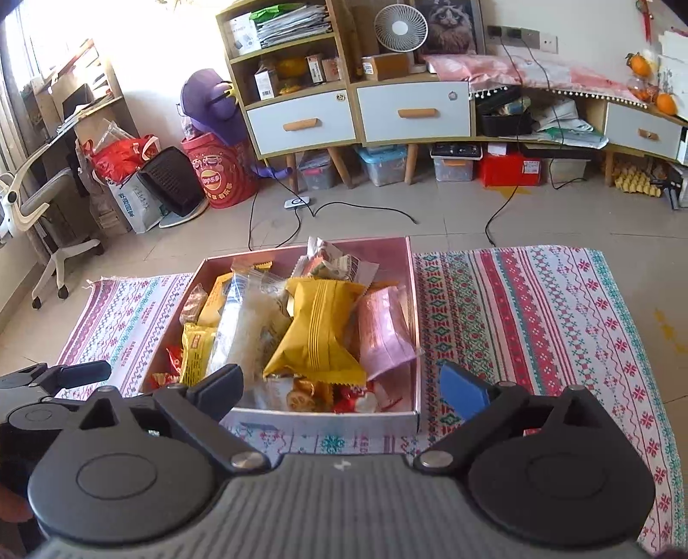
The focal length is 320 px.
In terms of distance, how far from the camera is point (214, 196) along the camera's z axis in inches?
50.62

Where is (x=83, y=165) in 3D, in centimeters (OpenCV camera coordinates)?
(-128.9, -63.4, 111.5)

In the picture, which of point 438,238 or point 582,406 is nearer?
point 582,406

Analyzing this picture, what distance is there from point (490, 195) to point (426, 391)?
98.2 centimetres

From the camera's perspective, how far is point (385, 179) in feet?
3.798

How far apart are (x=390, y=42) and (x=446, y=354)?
3.514ft

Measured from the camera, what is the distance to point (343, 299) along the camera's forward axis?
0.262 meters

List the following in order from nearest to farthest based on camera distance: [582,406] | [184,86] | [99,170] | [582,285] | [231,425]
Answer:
[582,406] < [231,425] < [582,285] < [184,86] < [99,170]

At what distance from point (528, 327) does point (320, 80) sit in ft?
3.630

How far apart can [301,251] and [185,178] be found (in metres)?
1.286

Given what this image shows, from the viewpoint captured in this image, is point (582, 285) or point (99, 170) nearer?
point (582, 285)

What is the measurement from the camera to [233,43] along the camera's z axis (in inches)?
31.63

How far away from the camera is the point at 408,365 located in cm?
24.9

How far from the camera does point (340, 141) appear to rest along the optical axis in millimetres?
1036

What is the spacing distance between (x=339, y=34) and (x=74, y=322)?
147.2cm

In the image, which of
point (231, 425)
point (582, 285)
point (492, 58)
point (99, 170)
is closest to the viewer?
point (231, 425)

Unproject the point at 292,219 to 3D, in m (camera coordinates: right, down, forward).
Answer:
(-0.176, -0.264, 1.121)

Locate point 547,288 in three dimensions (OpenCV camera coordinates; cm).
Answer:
(22.7, -0.4, 30.0)

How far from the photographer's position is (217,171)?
3.949 feet

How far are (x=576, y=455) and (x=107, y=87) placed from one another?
2.050 metres

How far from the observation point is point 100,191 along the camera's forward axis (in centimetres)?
125.9

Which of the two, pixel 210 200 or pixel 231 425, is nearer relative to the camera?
pixel 231 425

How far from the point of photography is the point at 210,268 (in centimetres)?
38.2
